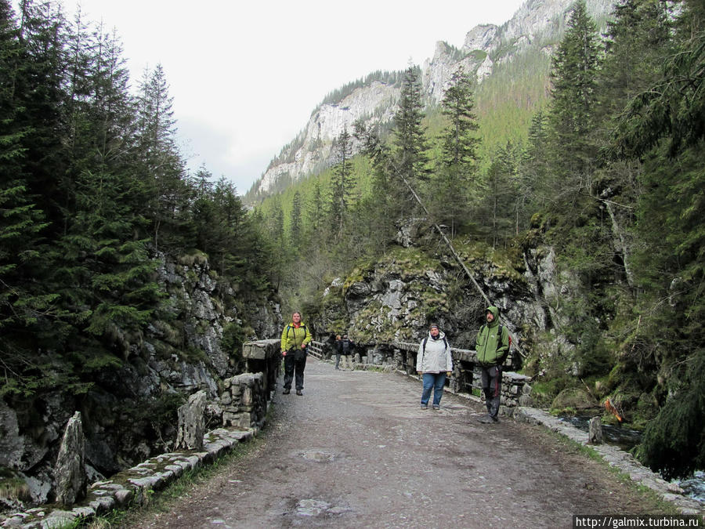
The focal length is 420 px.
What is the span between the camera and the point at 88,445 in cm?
1124

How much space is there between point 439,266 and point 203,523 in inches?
1064

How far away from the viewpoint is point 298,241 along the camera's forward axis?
6838 centimetres

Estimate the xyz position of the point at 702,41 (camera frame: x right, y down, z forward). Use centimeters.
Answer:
(488, -312, 580)

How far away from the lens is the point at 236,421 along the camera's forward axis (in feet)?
23.6

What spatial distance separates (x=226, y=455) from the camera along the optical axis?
588 centimetres

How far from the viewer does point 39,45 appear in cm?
1483

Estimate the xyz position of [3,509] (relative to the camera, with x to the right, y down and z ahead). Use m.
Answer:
(-6.76, 4.73, 8.05)

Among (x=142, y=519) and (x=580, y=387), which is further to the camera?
(x=580, y=387)

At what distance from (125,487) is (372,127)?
1333 inches

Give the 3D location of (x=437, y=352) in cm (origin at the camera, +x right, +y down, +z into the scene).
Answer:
(181, 186, 884)

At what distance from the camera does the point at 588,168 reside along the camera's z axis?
21.6 meters

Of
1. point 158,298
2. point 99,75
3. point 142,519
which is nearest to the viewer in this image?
point 142,519

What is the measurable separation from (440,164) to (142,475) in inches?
1484

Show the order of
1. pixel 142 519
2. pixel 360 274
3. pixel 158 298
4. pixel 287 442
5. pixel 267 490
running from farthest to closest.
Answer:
pixel 360 274, pixel 158 298, pixel 287 442, pixel 267 490, pixel 142 519

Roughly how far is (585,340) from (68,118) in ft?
69.6

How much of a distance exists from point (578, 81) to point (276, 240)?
43739mm

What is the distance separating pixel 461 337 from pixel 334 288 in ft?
44.0

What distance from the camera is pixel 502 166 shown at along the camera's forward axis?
103ft

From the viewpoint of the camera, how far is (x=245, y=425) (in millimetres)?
7117

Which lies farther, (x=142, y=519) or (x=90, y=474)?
(x=90, y=474)

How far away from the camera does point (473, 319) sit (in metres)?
28.5

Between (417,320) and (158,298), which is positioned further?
(417,320)
